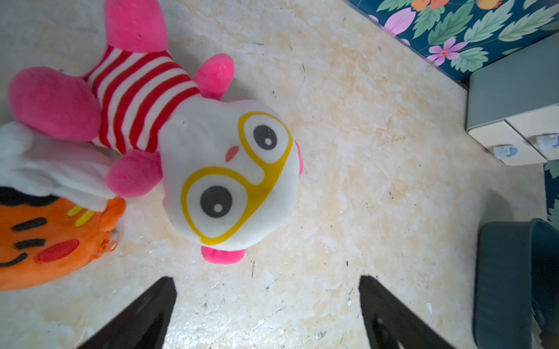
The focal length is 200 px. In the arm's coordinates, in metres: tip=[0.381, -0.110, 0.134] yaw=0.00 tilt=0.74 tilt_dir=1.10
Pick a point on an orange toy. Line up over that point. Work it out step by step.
Orange toy: at (55, 235)
Going straight down, the gripper lands at: (235, 255)
Gap right in the image ≈ -0.115 m
Gap up in the image ≈ 0.021 m
Image right, in the arm's axes = (cos(yaw), sin(yaw)) = (cos(0.00), sin(0.00)) = (1.000, 0.000)
Image up, in the arm's axes = (-sin(yaw), cos(yaw)) = (0.000, 1.000)
Move = gap right · image right + gap up · image up = -0.115 · (1.000, 0.000) + 0.021 · (0.000, 1.000) = (-0.115, 0.021) m
New position = tip + move = (0.381, -0.110) + (-0.115, 0.021) = (0.266, -0.089) m
Length of the move = √((-0.115)² + 0.021²) = 0.117 m
Lined up before the move (within 0.02 m)? 0.117 ≥ 0.02, so no
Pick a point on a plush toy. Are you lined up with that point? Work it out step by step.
Plush toy: at (222, 153)
Going straight down, the gripper lands at: (235, 255)
Gap right in the image ≈ -0.021 m
Gap up in the image ≈ 0.070 m
Image right, in the arm's axes = (cos(yaw), sin(yaw)) = (cos(0.00), sin(0.00)) = (1.000, 0.000)
Image up, in the arm's axes = (-sin(yaw), cos(yaw)) = (0.000, 1.000)
Move = gap right · image right + gap up · image up = -0.021 · (1.000, 0.000) + 0.070 · (0.000, 1.000) = (-0.021, 0.070) m
New position = tip + move = (0.381, -0.110) + (-0.021, 0.070) = (0.360, -0.040) m
Length of the move = √((-0.021)² + 0.070²) = 0.073 m
Lined up (within 0.02 m)? 0.073 ≥ 0.02, so no
